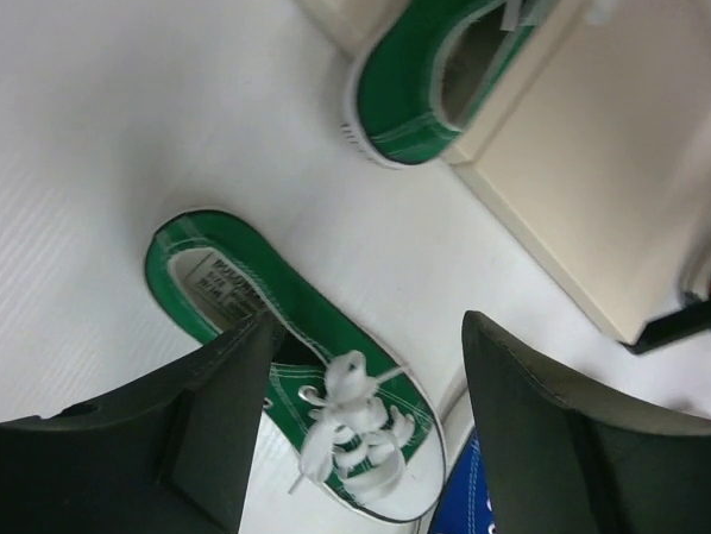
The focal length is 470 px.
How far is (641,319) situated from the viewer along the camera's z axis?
38.8cm

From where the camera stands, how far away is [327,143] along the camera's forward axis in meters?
0.284

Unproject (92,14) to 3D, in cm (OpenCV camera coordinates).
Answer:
(-13.0, -12.4, 22.7)

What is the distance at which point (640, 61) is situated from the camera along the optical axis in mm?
342

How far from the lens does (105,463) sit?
58 millimetres

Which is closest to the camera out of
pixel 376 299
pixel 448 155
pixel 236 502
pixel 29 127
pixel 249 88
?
pixel 236 502

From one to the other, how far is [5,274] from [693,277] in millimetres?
537

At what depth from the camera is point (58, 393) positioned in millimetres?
249

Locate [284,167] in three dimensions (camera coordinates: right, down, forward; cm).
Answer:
(-4.2, -5.9, 27.6)

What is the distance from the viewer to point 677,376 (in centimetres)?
47.2

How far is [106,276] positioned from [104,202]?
0.039 meters

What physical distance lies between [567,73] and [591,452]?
1.047 ft

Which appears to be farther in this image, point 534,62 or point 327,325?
point 534,62

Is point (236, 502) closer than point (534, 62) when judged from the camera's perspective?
Yes

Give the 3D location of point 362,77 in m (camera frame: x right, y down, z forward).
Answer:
(0.003, -0.095, 0.232)

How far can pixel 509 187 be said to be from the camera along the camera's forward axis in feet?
1.024

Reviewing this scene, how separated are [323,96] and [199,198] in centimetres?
9.5

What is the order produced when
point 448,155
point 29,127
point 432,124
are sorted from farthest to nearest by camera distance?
point 448,155
point 29,127
point 432,124

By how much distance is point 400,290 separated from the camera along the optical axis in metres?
0.322

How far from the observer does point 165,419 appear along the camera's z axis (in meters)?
0.075

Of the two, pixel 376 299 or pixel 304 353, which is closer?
pixel 304 353

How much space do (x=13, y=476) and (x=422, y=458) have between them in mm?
311

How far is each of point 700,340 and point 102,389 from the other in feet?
1.807
